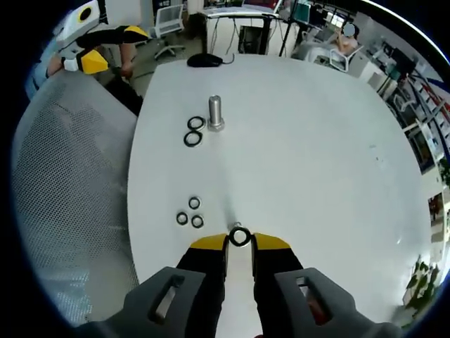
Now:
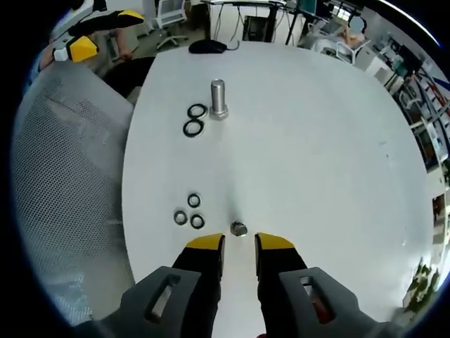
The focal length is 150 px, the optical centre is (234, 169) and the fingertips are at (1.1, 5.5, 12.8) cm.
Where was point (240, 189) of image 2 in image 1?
[235, 192]
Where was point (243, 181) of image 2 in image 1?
[238, 186]
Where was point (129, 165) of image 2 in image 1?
[134, 172]
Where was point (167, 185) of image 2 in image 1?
[170, 189]
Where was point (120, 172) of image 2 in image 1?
[125, 178]
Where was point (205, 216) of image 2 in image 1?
[204, 217]
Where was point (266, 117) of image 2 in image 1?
[259, 127]
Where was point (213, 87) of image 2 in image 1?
[210, 102]
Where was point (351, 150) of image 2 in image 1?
[343, 155]
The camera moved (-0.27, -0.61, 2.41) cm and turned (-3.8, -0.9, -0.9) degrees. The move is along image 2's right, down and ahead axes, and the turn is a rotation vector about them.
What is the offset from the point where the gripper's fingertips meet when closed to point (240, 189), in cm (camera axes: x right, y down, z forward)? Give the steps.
In image 1: (235, 192)
Lens distortion: small
With the camera's turn undone = (235, 192) rotated by (3.8, 0.9, 0.9) degrees = (237, 182)
Parallax in y = 182 - 189 = -7 px, too small to triangulate
Estimated depth ≈ 19.5 cm
Right of the camera = (x - centre x) * depth / focal length = (240 - 234) * 19.5 / 150 = 0.8 cm
Down from the camera = (y - centre y) * depth / focal length = (189 - 169) * 19.5 / 150 = 2.6 cm
From the fingertips = (right, down, depth) - fingertips = (0.8, 2.6, 19.5) - (1.1, 5.5, 12.8) = (-0.3, -2.9, 6.7) cm
Would the fingertips close on that exact spot? no
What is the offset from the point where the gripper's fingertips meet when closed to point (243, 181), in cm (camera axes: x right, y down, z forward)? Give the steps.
In image 1: (238, 186)
Lens distortion: small
With the camera's turn undone = (238, 186) rotated by (3.8, 0.9, 0.9) degrees = (240, 176)
Parallax in y = 176 - 181 = -5 px, too small to triangulate
Estimated depth ≈ 19.9 cm
Right of the camera = (x - centre x) * depth / focal length = (243 - 234) * 19.9 / 150 = 1.2 cm
Down from the camera = (y - centre y) * depth / focal length = (181 - 169) * 19.9 / 150 = 1.6 cm
From the fingertips = (right, down, depth) - fingertips = (1.2, 1.6, 19.9) - (1.1, 5.5, 12.8) = (0.1, -3.9, 7.1) cm
Would the fingertips close on that exact spot? no
